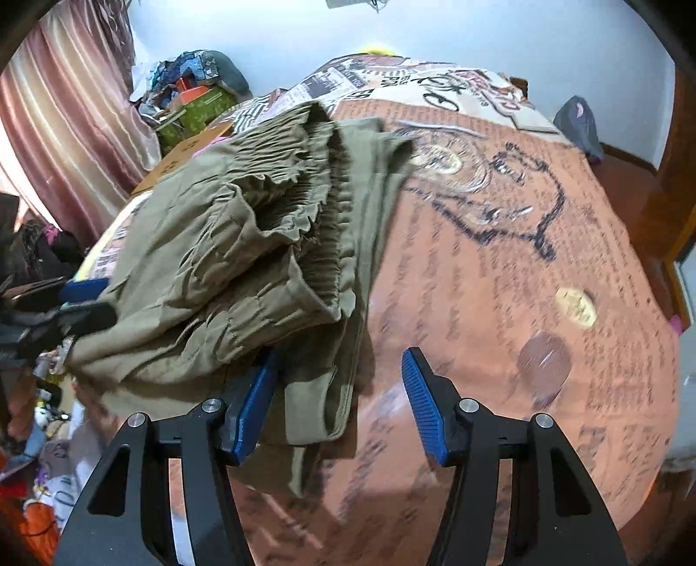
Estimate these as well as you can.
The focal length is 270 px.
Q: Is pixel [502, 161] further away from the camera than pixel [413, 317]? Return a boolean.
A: true
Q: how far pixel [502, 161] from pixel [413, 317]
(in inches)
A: 10.3 inches
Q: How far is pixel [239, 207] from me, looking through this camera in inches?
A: 3.6 inches
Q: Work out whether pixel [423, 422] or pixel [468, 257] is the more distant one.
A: pixel [468, 257]
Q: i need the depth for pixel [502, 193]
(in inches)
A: 8.8 inches
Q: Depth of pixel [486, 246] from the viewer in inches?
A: 6.9 inches
